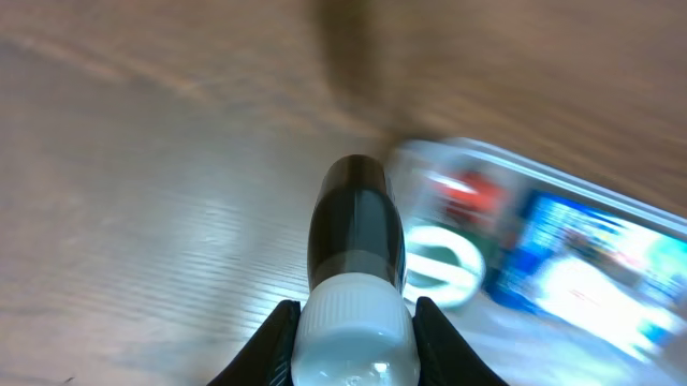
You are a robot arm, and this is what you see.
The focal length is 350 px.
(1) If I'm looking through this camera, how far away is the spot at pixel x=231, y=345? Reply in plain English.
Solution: Along the camera's viewing axis, the spot at pixel x=231, y=345 is 296 mm out.
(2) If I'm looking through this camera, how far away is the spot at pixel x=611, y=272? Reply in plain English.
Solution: Along the camera's viewing axis, the spot at pixel x=611, y=272 is 294 mm out.
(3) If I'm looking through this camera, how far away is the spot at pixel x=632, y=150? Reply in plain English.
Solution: Along the camera's viewing axis, the spot at pixel x=632, y=150 is 302 mm out.
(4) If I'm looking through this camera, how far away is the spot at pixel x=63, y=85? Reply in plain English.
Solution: Along the camera's viewing axis, the spot at pixel x=63, y=85 is 225 mm out.
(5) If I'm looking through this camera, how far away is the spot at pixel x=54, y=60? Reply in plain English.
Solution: Along the camera's viewing axis, the spot at pixel x=54, y=60 is 221 mm out.
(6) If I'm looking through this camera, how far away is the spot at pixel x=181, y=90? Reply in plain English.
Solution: Along the camera's viewing axis, the spot at pixel x=181, y=90 is 236 mm out.
